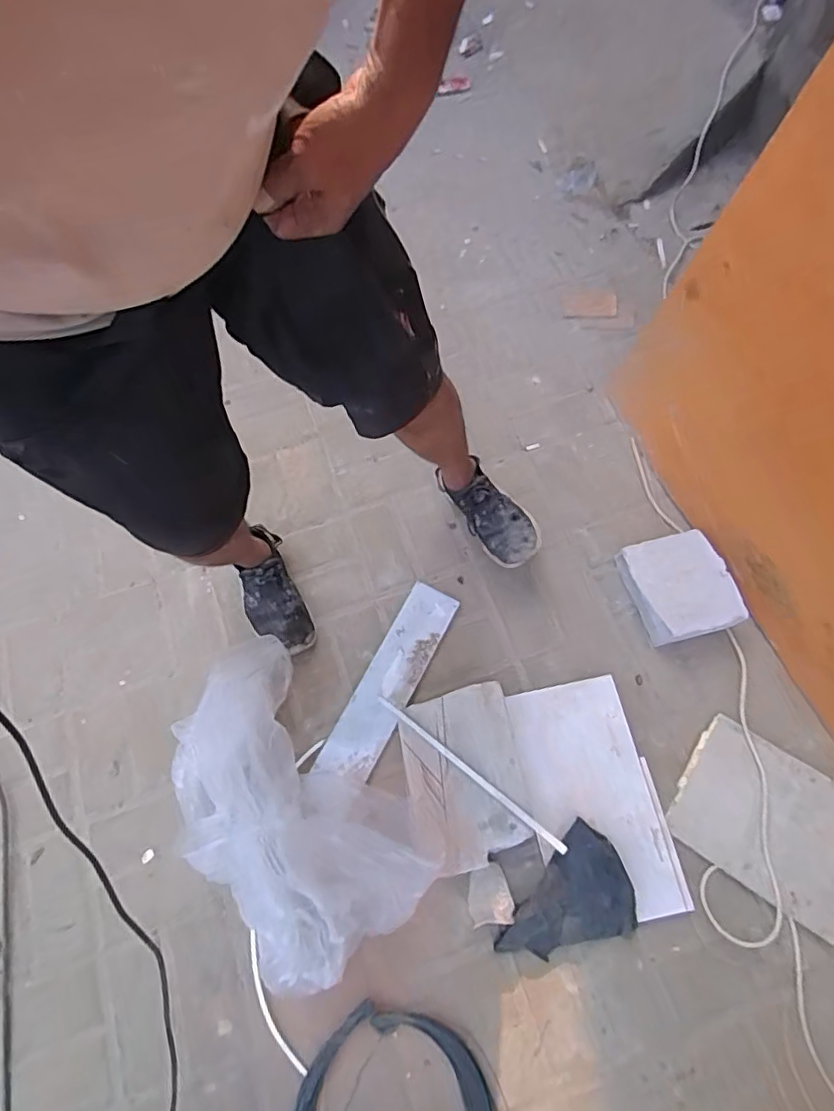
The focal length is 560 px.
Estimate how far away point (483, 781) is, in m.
0.972
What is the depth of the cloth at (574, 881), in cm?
92.5
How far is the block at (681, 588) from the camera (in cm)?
110.9
